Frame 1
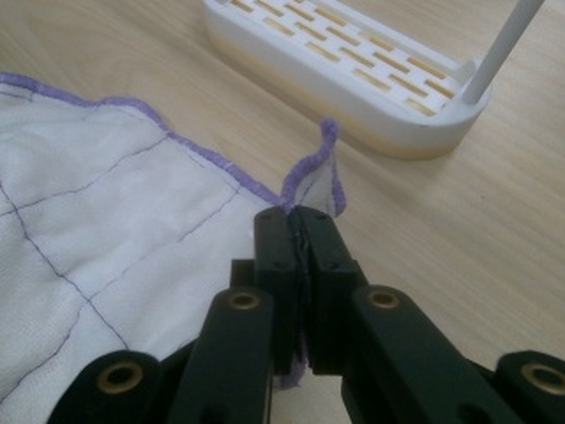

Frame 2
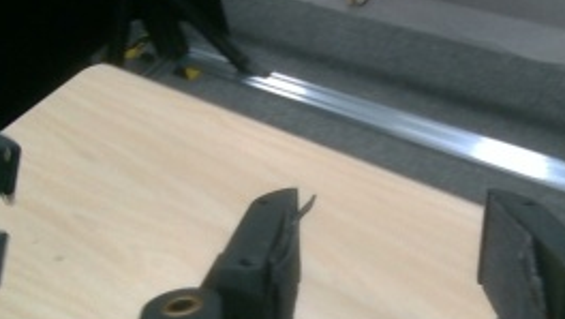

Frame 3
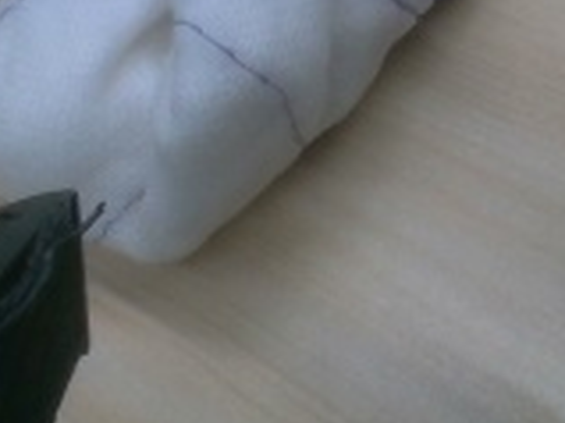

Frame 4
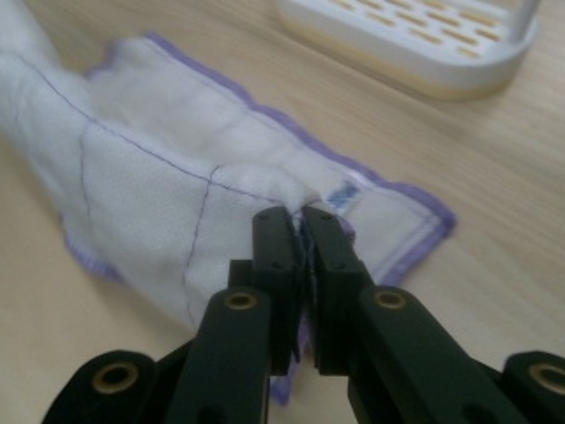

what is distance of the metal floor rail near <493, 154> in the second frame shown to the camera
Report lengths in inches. approximately 45.0 inches
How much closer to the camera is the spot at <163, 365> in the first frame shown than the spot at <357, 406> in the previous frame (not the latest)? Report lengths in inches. 3.0 inches
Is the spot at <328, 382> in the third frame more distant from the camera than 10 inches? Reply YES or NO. NO
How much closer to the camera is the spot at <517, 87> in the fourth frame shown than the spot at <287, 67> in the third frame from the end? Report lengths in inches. 52.1 inches
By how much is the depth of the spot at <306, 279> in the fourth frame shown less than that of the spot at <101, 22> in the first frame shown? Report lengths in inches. 5.8 inches
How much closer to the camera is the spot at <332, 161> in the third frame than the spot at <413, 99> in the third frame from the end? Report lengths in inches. 46.7 inches
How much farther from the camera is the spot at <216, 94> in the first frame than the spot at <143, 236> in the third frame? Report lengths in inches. 2.7 inches
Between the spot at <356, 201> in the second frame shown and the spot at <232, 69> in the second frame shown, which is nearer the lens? the spot at <356, 201> in the second frame shown
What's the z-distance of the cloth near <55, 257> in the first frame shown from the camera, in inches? approximately 5.6 inches
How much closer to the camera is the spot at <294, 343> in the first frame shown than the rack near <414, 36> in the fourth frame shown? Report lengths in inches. 6.0 inches
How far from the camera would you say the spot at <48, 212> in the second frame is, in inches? approximately 17.8 inches
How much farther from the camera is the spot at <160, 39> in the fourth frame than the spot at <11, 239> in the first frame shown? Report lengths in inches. 6.0 inches
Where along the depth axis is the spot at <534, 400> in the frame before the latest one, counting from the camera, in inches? approximately 5.2 inches
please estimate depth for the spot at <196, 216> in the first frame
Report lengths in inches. approximately 6.5 inches
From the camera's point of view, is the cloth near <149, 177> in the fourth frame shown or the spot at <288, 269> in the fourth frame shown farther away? the cloth near <149, 177> in the fourth frame shown
